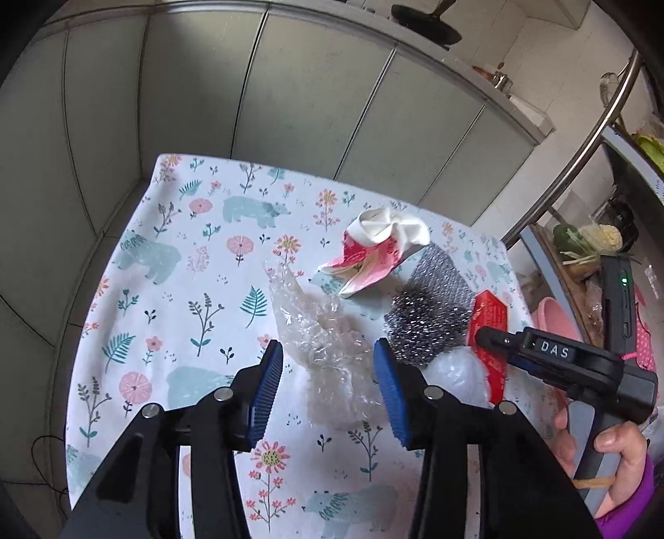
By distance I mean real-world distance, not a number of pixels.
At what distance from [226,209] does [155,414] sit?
19.5cm

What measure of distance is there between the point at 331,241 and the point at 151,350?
17.9 centimetres

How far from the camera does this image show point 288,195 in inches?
9.93

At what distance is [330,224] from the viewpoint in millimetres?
253

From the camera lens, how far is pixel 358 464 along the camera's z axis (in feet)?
0.44

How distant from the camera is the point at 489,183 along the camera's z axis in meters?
0.94

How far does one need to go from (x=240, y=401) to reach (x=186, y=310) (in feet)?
0.35

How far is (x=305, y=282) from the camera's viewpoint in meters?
0.20

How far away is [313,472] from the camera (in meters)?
0.12

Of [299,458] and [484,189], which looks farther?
[484,189]

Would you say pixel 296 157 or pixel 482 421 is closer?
pixel 482 421

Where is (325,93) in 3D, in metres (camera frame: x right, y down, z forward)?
(-0.012, -0.586, 0.638)

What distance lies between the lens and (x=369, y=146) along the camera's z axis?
0.81m

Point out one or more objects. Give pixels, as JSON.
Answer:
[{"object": "crushed pink-and-white paper carton", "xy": [374, 253]}]

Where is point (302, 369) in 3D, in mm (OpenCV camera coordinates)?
(-18, 58, 163)

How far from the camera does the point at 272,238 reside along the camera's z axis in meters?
0.22

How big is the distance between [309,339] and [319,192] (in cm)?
17.4

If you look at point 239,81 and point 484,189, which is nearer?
point 239,81
